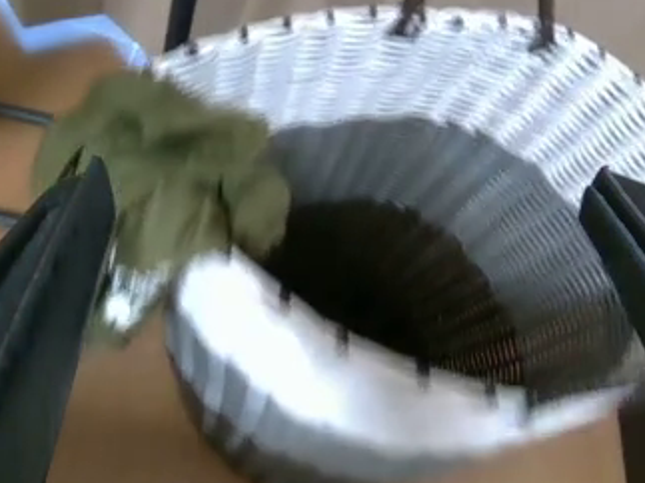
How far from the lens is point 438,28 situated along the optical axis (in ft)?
1.69

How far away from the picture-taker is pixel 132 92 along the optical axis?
343mm

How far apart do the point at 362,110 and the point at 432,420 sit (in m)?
0.32

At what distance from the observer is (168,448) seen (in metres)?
0.71

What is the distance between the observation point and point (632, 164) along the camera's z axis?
56.7 cm

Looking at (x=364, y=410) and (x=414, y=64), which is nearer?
(x=364, y=410)

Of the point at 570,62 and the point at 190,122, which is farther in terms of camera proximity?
the point at 570,62

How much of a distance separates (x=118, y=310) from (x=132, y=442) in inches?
15.52

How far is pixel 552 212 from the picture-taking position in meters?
0.65

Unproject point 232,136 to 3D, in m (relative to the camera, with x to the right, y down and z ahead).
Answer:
(-0.051, -0.060, 0.374)

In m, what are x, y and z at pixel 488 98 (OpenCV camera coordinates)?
(0.155, -0.133, 0.607)

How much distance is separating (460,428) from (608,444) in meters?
0.63

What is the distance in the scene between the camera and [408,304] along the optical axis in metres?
0.79

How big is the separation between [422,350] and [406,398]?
1.354 ft

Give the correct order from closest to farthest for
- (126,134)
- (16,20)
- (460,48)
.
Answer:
(126,134), (460,48), (16,20)

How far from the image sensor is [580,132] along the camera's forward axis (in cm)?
59.4

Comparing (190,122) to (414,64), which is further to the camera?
(414,64)

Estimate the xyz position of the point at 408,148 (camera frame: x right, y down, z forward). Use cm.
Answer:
(9.0, -9.6, 67.4)

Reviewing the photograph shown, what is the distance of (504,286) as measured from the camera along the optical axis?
2.357 feet

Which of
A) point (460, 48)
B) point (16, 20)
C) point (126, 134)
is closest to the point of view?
point (126, 134)

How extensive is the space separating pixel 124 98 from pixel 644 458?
0.86m

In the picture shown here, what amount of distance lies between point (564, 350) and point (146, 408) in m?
0.44

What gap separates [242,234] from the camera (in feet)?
1.28
